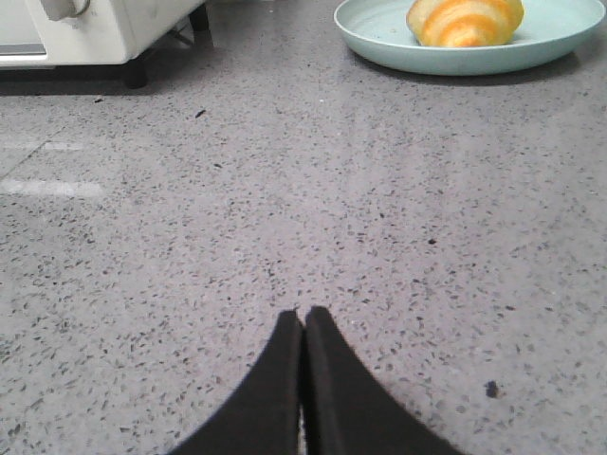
1. depth from camera for the pale green plate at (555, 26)
Use centimetres. A rough figure will do. Use a full sentence.
The pale green plate sits 37 cm from the camera.
2. How much up or down, in gripper terms, separates the jaws' aim from the pale green plate, in centimetres? A rough figure will do. Use a full sentence.
The gripper's vertical error to the pale green plate, expressed in its own frame, is 8 cm up.
3. Identify whether the pale green plate is left or right of the gripper in the image. Use a full sentence.
The lateral correction needed for the pale green plate is to the right.
